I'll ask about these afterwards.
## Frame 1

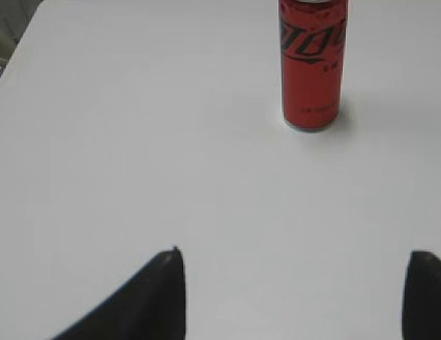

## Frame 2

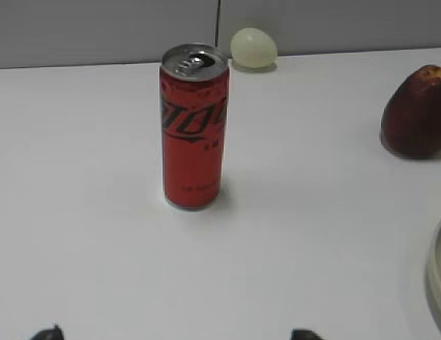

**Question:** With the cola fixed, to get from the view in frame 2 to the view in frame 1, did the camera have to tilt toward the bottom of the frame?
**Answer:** yes

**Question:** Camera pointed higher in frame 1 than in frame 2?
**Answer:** no

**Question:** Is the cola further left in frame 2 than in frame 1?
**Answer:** yes

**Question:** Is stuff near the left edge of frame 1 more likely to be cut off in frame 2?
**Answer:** yes

